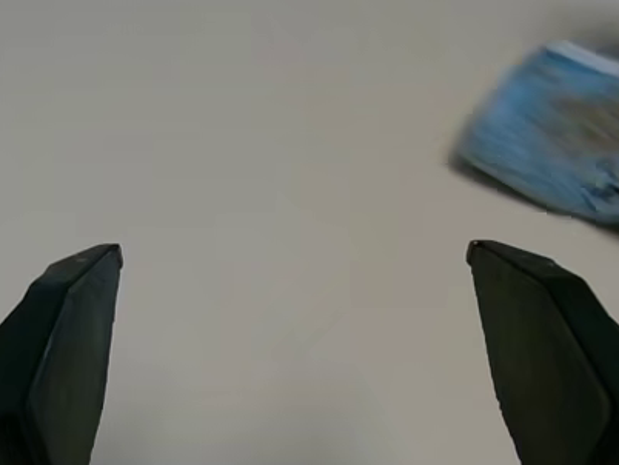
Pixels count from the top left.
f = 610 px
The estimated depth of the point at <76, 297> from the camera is 0.10 m.
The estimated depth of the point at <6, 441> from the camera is 0.08 m.
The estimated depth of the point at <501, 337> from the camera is 0.12 m.
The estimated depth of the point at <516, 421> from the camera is 0.11 m.
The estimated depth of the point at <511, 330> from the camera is 0.11 m.
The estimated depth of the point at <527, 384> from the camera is 0.10 m.
